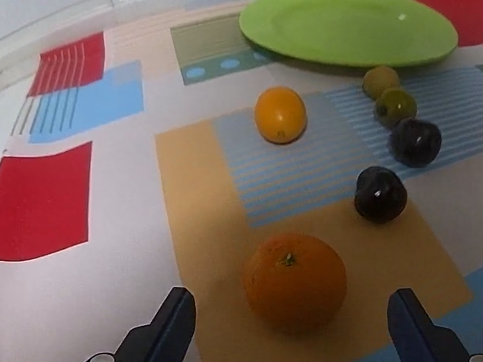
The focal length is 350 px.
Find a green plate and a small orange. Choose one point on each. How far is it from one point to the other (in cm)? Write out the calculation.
Green plate: at (351, 26), depth ~ 33.1 cm
Small orange: at (281, 117), depth ~ 20.2 cm
Gap in the image plane ~ 15.0 cm
Depth gap = 33.1 - 20.2 = 12.9 cm
Total distance = sqrt(gap in the image plane**2 + depth gap**2) = sqrt(15.0**2 + 12.9**2) = 19.8 cm
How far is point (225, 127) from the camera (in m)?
0.234
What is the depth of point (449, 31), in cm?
30.2
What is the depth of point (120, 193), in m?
0.198
